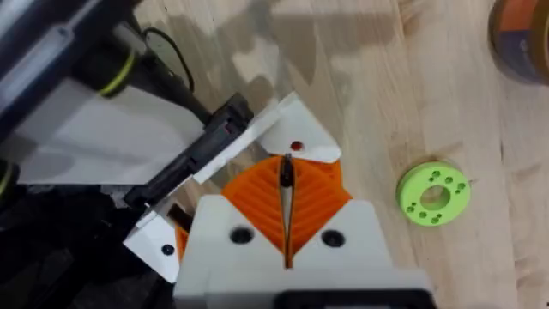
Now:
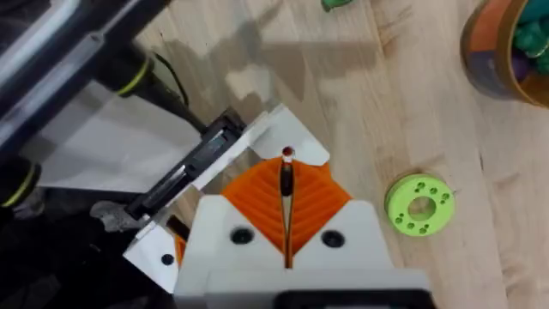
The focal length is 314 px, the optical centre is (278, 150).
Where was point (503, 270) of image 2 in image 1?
[516, 262]
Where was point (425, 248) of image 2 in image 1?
[436, 237]
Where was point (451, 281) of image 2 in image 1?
[461, 271]
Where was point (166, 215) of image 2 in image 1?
[168, 204]
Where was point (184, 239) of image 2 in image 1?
[186, 231]
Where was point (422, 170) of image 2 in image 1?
[438, 158]
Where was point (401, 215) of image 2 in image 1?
[413, 204]
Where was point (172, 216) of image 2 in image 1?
[174, 205]
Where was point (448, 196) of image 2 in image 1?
[464, 185]
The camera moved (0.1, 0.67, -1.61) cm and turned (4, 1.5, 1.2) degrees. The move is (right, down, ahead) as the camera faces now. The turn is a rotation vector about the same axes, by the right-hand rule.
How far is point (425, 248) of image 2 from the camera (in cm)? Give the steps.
Match in image 1: (436, 237)
Lens distortion: small
Without the rotation = (436, 237) rotated by (-4, -1.5, -1.2) degrees = (431, 256)
Parallax in y = 256 - 248 = 8 px, too small to triangulate
Depth by eye ≈ 44.0 cm
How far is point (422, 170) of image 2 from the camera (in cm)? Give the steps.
Match in image 1: (438, 158)
Lens distortion: small
Without the rotation = (438, 158) rotated by (-4, -1.5, -1.2) degrees = (429, 177)
Parallax in x = 429 - 422 = 7 px, too small to triangulate
Depth by eye ≈ 41.3 cm
